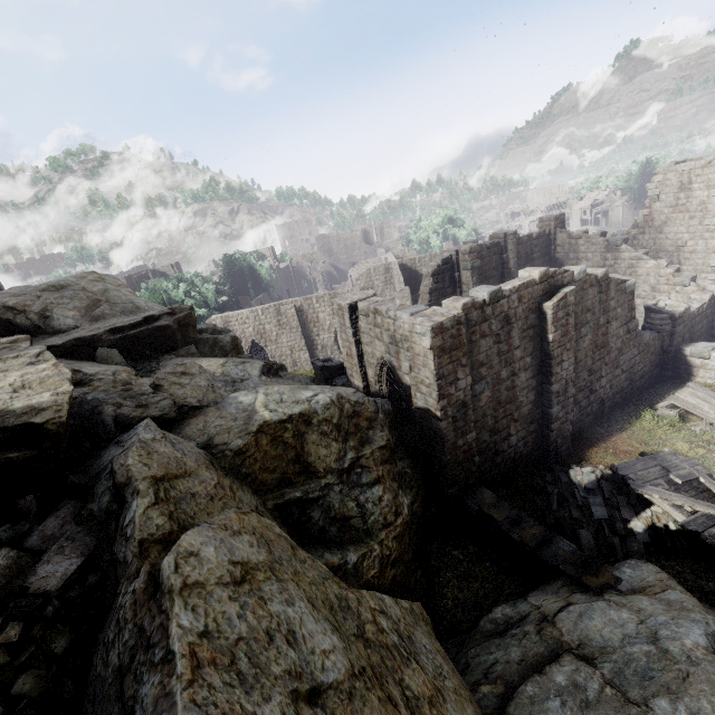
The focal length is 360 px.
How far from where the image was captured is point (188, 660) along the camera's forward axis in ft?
8.48

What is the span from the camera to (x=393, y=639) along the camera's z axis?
498 cm

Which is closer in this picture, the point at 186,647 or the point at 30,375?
the point at 186,647

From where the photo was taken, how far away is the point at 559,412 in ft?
44.1

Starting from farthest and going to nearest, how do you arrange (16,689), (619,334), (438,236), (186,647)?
(438,236) → (619,334) → (16,689) → (186,647)

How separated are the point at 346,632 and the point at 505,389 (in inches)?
382

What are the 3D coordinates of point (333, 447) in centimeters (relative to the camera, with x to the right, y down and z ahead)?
(-56, 208, 827)

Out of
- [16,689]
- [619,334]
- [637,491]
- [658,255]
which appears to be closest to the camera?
[16,689]

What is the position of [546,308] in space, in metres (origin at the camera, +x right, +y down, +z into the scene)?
(6.34, -1.63, 11.96)

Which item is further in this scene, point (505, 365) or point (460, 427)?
point (505, 365)

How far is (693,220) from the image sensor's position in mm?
22562

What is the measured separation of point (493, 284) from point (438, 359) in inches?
652

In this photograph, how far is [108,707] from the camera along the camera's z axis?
110 inches

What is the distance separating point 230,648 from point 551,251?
1156 inches

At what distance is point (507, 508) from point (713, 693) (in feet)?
17.0

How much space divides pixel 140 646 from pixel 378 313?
10.4 metres

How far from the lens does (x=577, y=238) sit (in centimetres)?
2436

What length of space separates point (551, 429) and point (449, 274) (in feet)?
38.5

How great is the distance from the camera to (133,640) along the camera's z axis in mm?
2910

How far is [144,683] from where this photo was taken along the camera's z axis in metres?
2.64

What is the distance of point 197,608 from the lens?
3016 mm

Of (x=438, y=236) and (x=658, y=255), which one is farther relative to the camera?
(x=438, y=236)

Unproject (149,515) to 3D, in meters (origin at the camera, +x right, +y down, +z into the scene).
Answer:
(-2.57, 1.95, 4.41)
